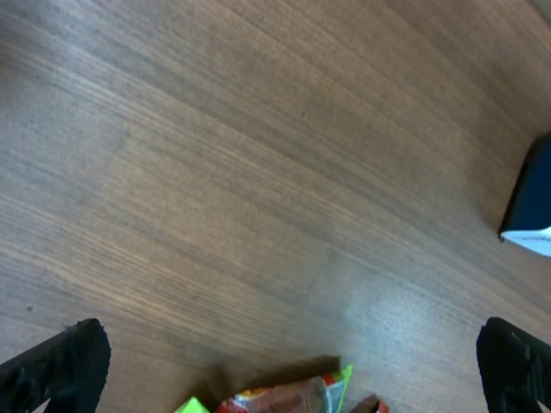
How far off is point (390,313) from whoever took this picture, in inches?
12.2
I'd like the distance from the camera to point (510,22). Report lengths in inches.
12.5
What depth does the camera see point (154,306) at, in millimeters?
248
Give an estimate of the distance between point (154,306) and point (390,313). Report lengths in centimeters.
18.9
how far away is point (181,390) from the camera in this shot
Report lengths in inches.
10.2
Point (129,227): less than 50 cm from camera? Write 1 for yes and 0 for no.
1
